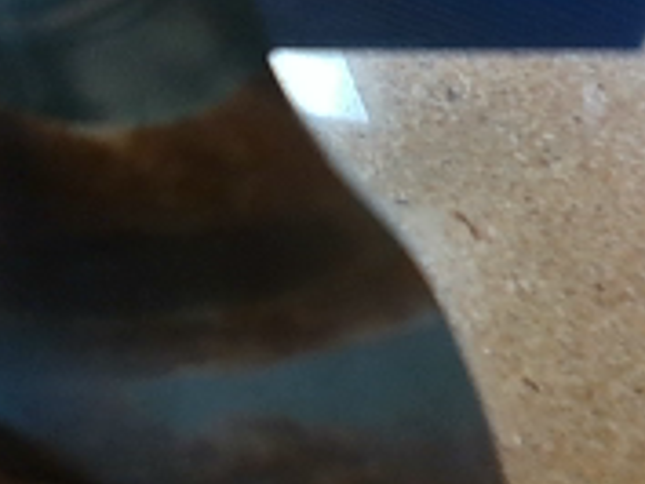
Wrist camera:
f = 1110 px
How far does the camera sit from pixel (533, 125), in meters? approximately 0.218 meters
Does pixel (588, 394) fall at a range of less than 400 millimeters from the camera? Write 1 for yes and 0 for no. 1
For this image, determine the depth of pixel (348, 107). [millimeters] approximately 225 millimeters
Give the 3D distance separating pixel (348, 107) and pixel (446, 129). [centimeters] approximately 2.1 centimeters
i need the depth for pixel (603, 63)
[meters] approximately 0.215 meters
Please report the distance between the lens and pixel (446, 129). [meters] approximately 0.221 meters
